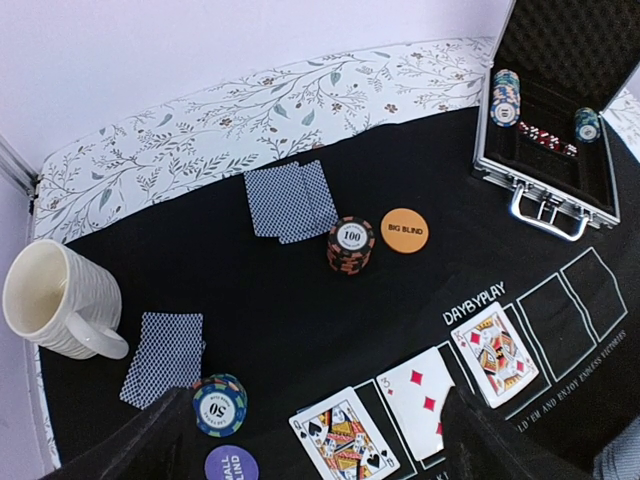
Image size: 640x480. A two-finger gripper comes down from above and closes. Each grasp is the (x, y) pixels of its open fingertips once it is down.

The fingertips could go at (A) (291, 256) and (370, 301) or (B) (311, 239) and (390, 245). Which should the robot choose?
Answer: B

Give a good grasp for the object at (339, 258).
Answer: [[317, 244], [382, 254]]

